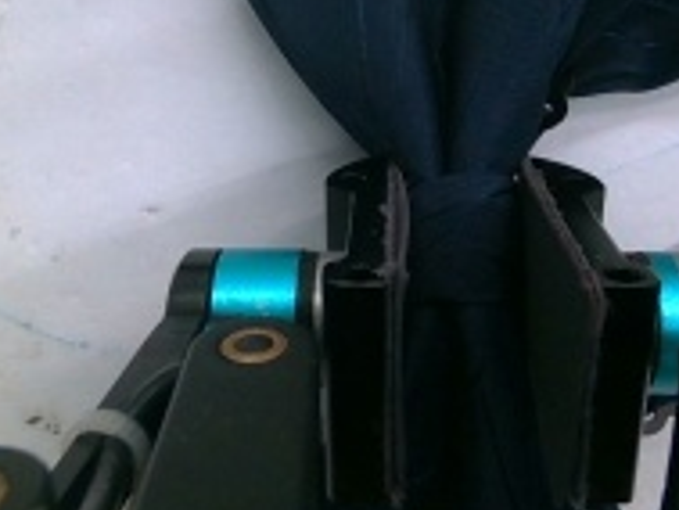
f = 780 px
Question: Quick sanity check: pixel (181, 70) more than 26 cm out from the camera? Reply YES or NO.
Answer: NO

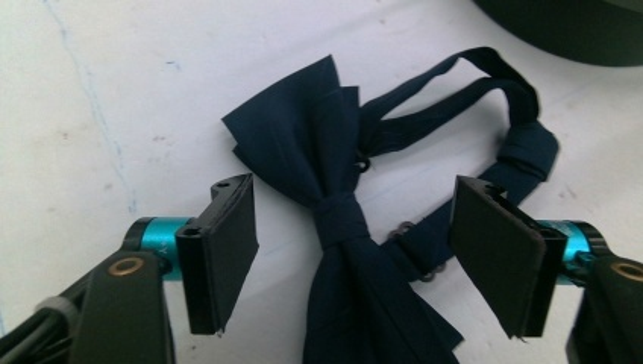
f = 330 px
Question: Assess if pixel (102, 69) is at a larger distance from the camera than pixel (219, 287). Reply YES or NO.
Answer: YES

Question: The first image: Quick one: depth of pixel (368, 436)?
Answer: ~7.7 cm

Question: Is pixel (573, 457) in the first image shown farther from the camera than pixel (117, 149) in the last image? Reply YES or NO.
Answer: NO

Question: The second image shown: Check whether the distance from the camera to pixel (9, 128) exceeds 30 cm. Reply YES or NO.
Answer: NO

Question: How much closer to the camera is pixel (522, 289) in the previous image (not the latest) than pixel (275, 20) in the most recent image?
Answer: 6.7 cm

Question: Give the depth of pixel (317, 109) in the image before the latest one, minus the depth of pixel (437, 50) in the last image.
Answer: -3.5 cm

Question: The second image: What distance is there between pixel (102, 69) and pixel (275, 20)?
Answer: ~7.9 cm

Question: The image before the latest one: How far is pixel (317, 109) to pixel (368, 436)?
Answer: ~5.6 cm

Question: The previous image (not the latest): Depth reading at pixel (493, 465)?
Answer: ~8.0 cm

